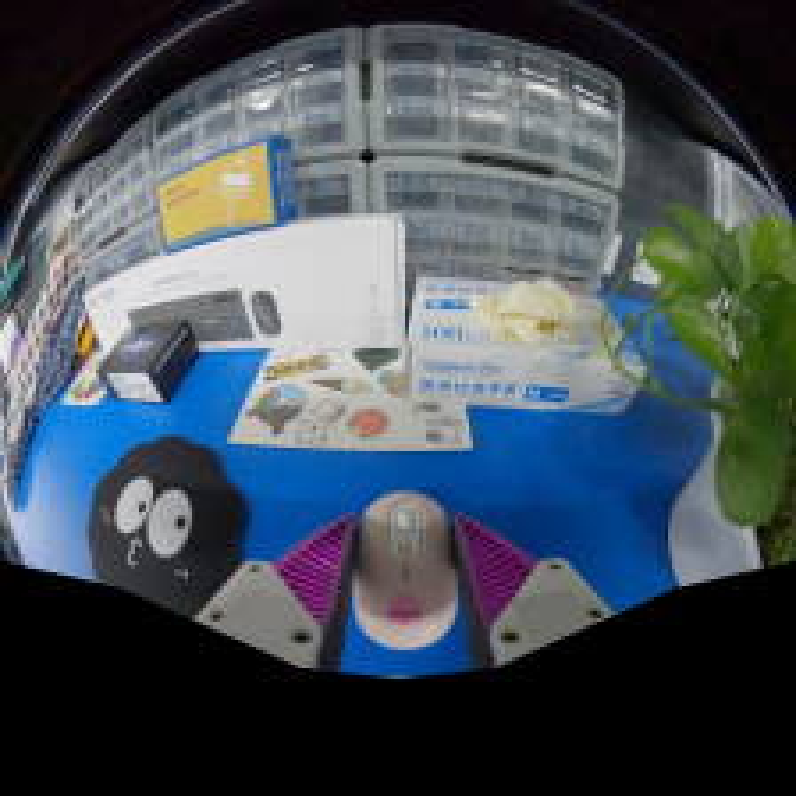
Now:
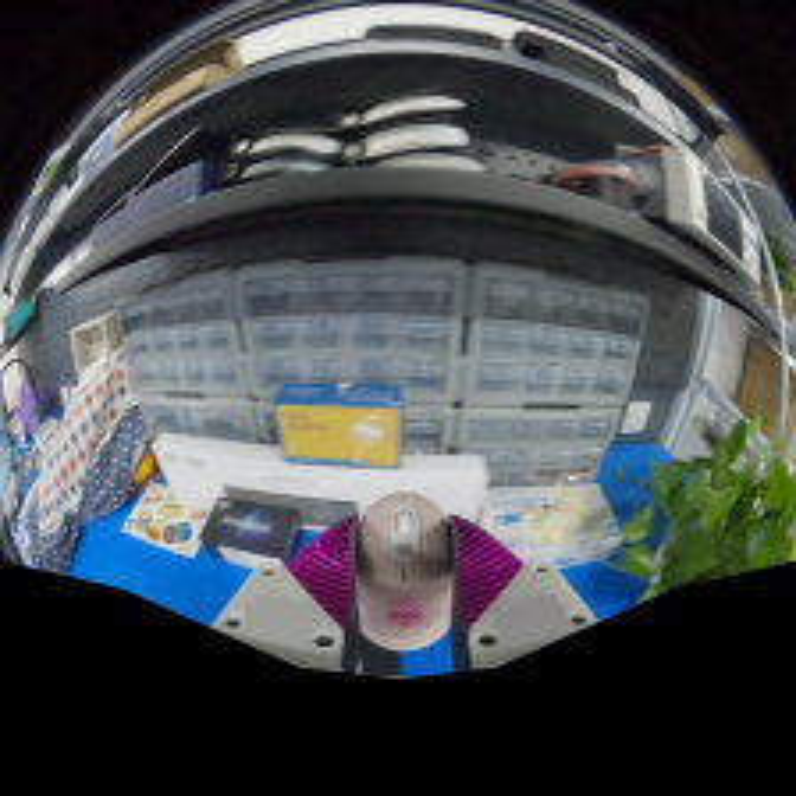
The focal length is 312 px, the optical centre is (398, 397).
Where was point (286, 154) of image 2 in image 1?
out of view
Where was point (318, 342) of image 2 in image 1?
[211, 130]
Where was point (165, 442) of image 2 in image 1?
[92, 289]
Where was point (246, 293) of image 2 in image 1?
[159, 118]
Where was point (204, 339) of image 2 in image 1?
[127, 174]
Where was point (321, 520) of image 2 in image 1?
[213, 333]
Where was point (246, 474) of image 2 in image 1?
[142, 286]
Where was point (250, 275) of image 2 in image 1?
[163, 105]
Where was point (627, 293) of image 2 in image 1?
[581, 61]
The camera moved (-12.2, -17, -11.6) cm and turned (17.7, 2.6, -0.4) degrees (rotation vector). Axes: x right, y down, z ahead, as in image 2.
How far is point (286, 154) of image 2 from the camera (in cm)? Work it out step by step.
Same point in image 1: out of view, so can't triangulate
Depth by eye ≈ 24.2 cm
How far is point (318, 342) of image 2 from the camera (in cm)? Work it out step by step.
Same point in image 1: (211, 130)
Lens distortion: too large to triangulate
Depth by eye ≈ 38.2 cm
